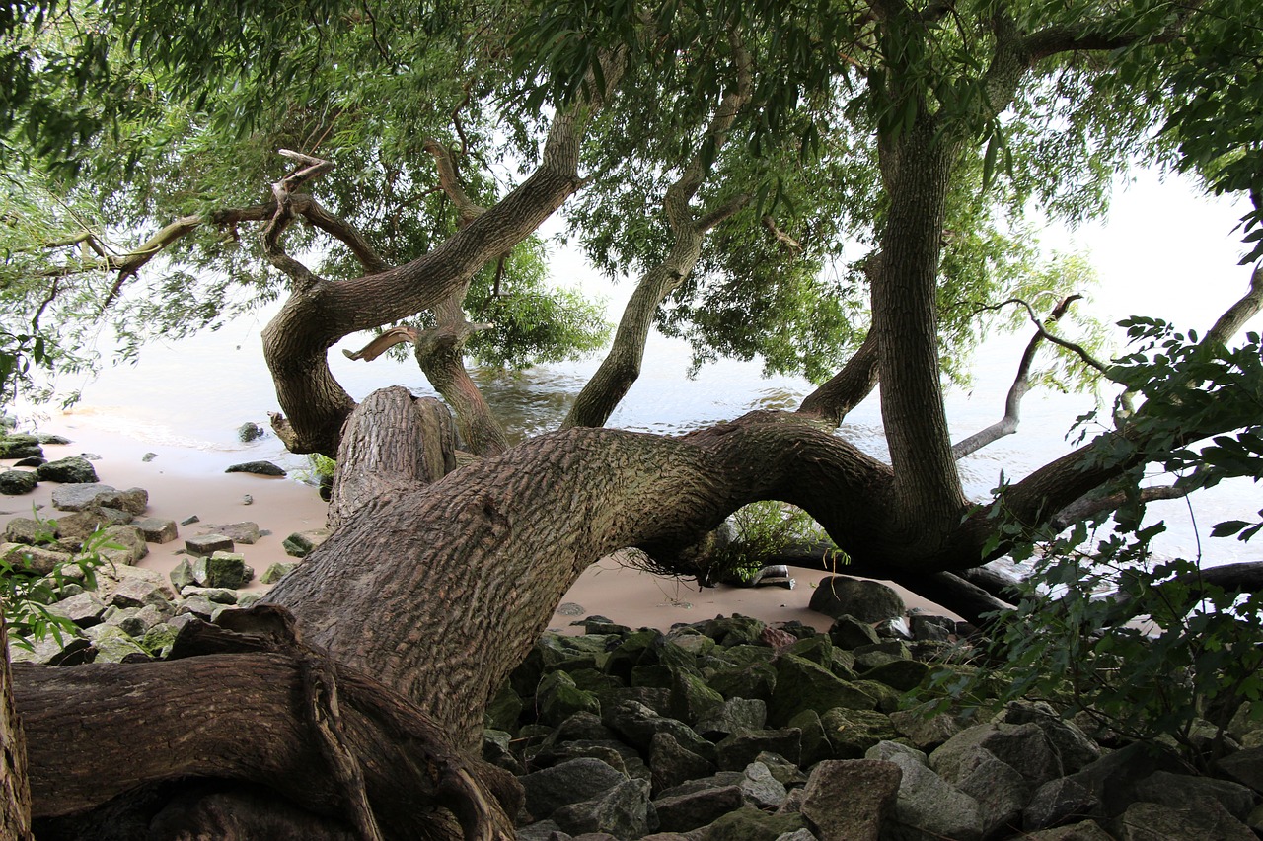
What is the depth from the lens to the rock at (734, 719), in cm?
305.3
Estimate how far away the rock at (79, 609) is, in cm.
403.9
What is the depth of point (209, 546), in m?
5.672
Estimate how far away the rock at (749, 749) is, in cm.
275.6
